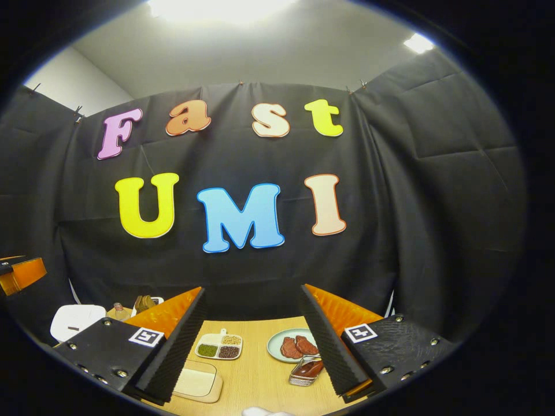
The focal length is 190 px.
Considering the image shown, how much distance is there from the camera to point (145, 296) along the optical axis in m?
0.471

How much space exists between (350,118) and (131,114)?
1.282 metres

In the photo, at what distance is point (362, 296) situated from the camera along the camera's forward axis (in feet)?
2.594

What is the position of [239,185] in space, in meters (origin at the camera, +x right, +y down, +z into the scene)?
(-0.158, -0.107, 0.774)

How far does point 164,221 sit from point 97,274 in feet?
1.881

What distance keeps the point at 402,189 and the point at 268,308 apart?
910 millimetres

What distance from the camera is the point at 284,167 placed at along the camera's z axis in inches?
32.37

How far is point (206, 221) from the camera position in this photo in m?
0.733

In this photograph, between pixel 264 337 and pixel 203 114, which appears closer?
pixel 264 337

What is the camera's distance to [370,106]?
0.878 meters

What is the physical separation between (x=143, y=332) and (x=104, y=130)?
1.239 metres

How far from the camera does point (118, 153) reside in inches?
26.24

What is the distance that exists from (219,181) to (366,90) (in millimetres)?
1123

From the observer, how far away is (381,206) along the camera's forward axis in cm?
86.5

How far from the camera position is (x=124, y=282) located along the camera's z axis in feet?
2.040

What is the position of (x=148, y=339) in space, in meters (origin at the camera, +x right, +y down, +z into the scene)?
(-0.053, 0.067, 0.047)

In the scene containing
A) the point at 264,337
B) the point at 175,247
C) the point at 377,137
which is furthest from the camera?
the point at 377,137

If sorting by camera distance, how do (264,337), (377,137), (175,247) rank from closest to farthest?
(264,337), (175,247), (377,137)

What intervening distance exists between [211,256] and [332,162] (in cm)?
74.7

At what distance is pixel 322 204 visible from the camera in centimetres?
83.9

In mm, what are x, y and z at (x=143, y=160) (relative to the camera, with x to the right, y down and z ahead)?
(-620, -265, 693)

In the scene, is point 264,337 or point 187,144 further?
point 187,144
